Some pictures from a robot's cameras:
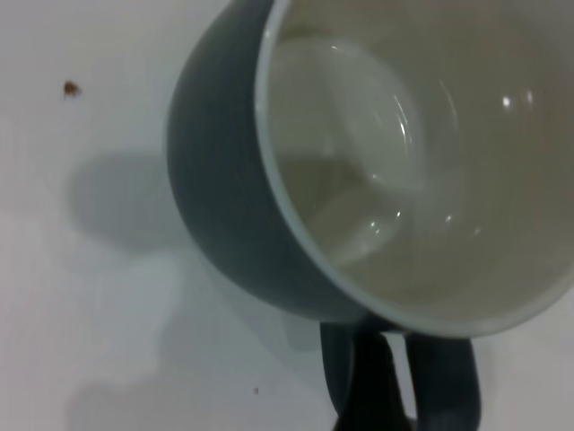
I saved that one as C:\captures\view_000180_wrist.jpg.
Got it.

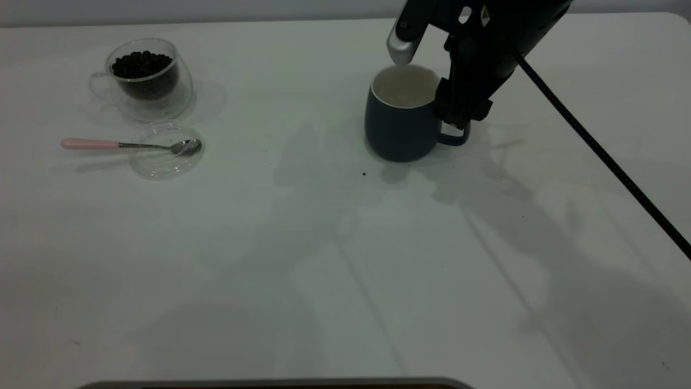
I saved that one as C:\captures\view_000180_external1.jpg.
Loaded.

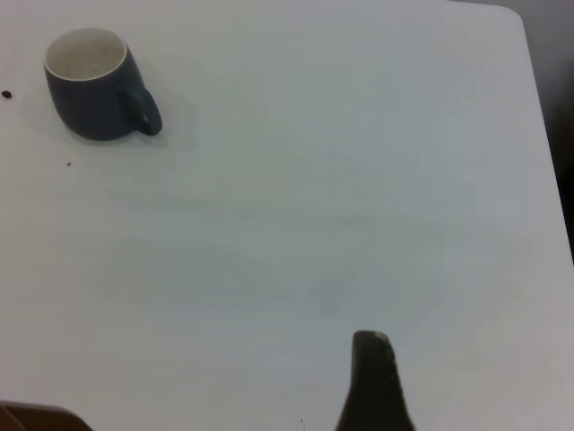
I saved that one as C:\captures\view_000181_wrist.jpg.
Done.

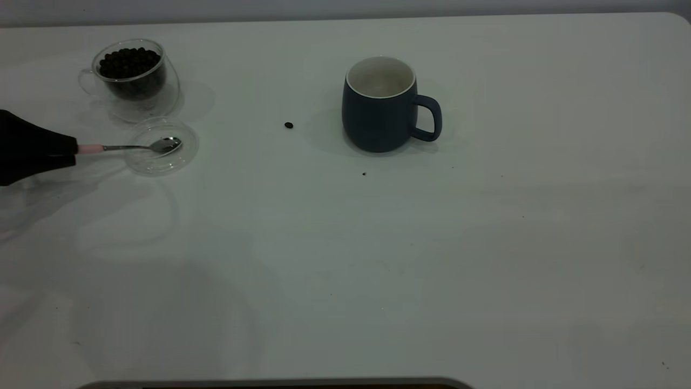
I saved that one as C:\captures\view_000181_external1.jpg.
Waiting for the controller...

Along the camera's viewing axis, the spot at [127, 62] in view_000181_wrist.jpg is 54.6 centimeters out.
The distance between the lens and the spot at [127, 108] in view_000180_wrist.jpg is 17.6 centimeters.
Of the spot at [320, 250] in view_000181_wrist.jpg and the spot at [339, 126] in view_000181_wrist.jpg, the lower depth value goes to the spot at [320, 250] in view_000181_wrist.jpg.
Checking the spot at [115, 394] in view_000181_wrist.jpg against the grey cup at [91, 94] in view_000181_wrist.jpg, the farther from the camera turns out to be the grey cup at [91, 94] in view_000181_wrist.jpg.
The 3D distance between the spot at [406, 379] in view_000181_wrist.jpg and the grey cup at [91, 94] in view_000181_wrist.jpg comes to 39.5 centimeters.
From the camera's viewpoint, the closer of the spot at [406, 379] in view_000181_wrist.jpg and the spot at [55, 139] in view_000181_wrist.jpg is the spot at [406, 379] in view_000181_wrist.jpg.
